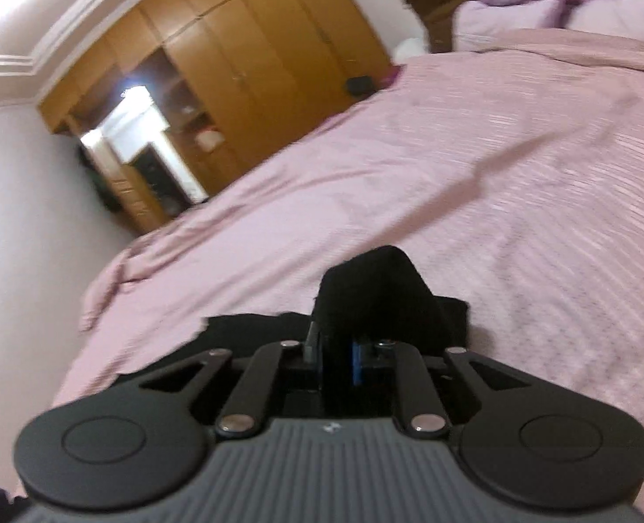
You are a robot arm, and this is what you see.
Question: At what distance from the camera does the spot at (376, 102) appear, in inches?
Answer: 47.0 inches

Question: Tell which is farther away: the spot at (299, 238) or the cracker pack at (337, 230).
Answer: Not in frame

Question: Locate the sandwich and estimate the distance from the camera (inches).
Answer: Not visible

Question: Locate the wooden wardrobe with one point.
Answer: (240, 67)

